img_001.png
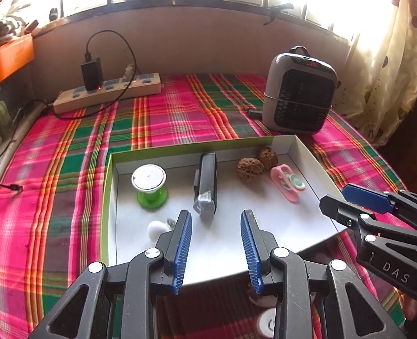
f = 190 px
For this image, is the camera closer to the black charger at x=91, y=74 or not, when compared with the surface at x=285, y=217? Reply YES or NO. NO
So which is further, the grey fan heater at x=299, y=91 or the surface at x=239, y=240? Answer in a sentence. For the grey fan heater at x=299, y=91 versus the surface at x=239, y=240, the deeper object is the grey fan heater at x=299, y=91.
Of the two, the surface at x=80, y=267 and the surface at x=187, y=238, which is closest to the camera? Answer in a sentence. Depth-wise, of the surface at x=80, y=267 and the surface at x=187, y=238, the nearer is the surface at x=187, y=238.
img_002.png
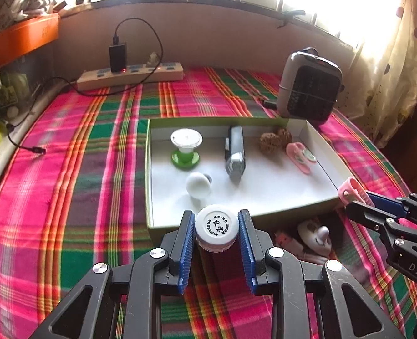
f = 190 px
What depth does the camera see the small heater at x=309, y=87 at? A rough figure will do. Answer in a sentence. The distance from the camera to the small heater at x=309, y=87 is 281 mm.
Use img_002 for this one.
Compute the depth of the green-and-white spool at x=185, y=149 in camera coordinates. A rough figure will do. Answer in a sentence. The green-and-white spool at x=185, y=149 appears at a camera distance of 209 mm.
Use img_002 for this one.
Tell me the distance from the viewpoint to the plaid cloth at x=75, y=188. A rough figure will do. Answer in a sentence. The plaid cloth at x=75, y=188 is at a depth of 180 mm.
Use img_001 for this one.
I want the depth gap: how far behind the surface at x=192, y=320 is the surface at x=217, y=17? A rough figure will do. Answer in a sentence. Compared with the surface at x=192, y=320, the surface at x=217, y=17 is farther from the lens by 258 mm.
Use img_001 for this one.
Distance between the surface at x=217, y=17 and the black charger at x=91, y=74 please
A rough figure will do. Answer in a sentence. The estimated distance from the black charger at x=91, y=74 to the surface at x=217, y=17 is 335 mm.
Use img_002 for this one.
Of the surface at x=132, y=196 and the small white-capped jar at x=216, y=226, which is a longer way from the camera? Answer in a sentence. Between the surface at x=132, y=196 and the small white-capped jar at x=216, y=226, the object deeper in the scene is the surface at x=132, y=196.
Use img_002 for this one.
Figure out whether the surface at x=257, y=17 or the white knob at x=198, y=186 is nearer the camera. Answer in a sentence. Comparing the white knob at x=198, y=186 and the surface at x=257, y=17, the smaller distance from the camera belongs to the white knob at x=198, y=186.
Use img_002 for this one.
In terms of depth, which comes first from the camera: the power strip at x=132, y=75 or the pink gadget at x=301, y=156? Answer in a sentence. Measured from the camera, the closer of the power strip at x=132, y=75 and the pink gadget at x=301, y=156 is the pink gadget.
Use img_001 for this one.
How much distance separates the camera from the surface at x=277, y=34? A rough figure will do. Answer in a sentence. The surface at x=277, y=34 is at a depth of 434 mm.
